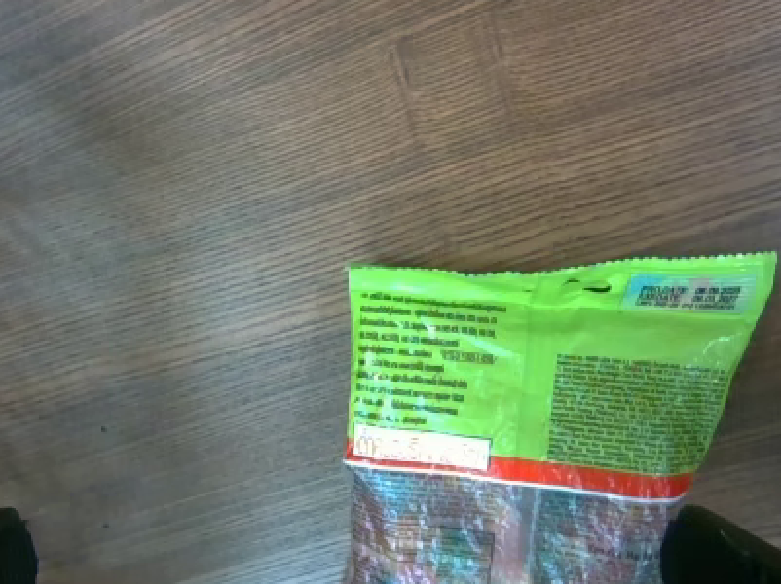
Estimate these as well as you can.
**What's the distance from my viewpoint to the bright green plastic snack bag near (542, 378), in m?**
Approx. 0.221 m

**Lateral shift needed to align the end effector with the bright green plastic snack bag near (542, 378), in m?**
Right 0.067 m

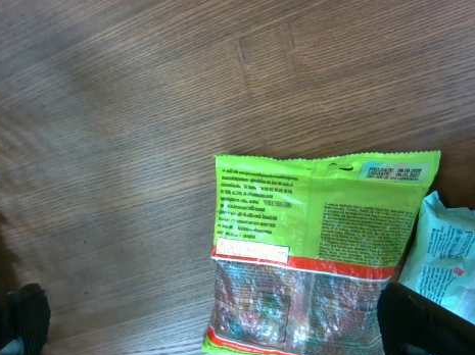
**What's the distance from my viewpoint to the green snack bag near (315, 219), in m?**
Approx. 0.220 m

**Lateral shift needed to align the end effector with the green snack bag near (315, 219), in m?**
Right 0.066 m

